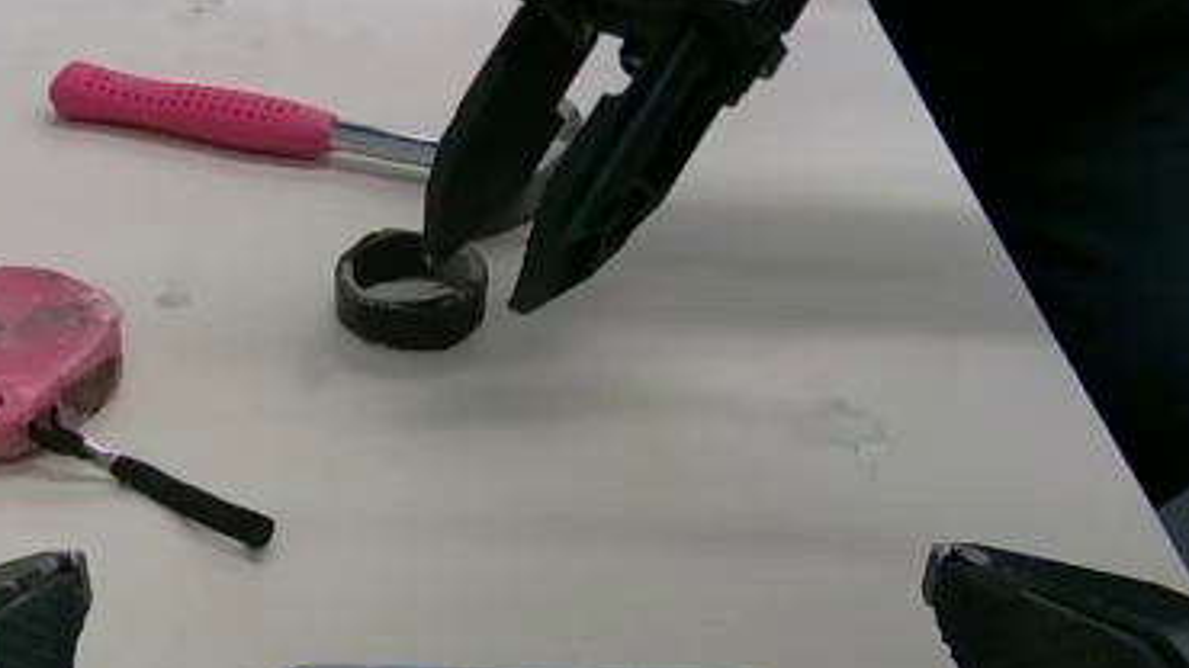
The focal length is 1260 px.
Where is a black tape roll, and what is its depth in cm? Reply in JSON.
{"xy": [435, 306], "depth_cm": 33.9}
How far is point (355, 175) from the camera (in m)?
0.427
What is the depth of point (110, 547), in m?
0.295
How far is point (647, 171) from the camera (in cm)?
30.0
